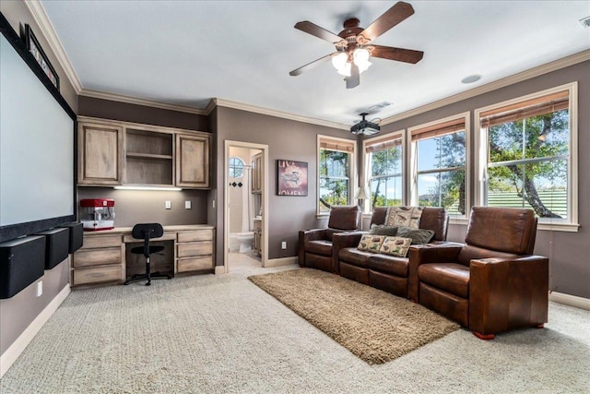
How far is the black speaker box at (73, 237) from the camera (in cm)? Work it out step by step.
Opposite edges: (71, 222), (77, 250)
True size ≈ 29.2 cm
Size in the image = √((77 − 71)² + (250 − 222)²) = 29 px
Focal length ≈ 270 px
Depth = focal length × true size ÷ size in the image = 270 × 29.2 ÷ 29 = 271.9 cm
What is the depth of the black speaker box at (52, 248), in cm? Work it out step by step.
Opposite edges: (52, 228), (52, 268)
True size ≈ 30.7 cm
Size in the image = 268 − 228 = 40 px
Depth = focal length × true size ÷ size in the image = 270 × 30.7 ÷ 40 = 207.2 cm
